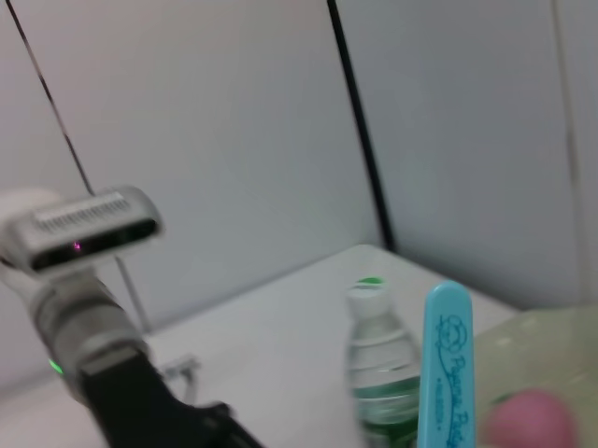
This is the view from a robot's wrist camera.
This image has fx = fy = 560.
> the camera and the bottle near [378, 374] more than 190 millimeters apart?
Yes.
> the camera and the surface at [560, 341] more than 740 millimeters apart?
No.
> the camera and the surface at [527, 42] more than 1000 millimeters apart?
No.
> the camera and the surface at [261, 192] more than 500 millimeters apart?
Yes.
